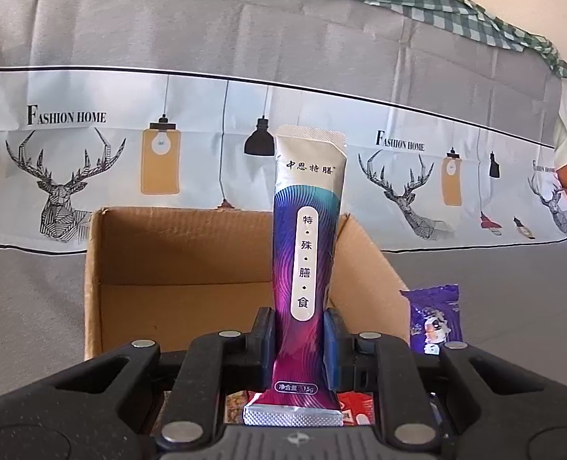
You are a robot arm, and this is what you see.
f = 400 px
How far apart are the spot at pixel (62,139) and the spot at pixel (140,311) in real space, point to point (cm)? ~32.1cm
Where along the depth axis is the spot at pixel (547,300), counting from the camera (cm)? ~65.6cm
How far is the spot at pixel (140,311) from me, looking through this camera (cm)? ~38.8cm
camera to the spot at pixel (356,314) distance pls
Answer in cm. ~43.6cm
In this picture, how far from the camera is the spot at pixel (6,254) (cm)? ~39.8cm
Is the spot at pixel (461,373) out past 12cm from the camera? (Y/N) N
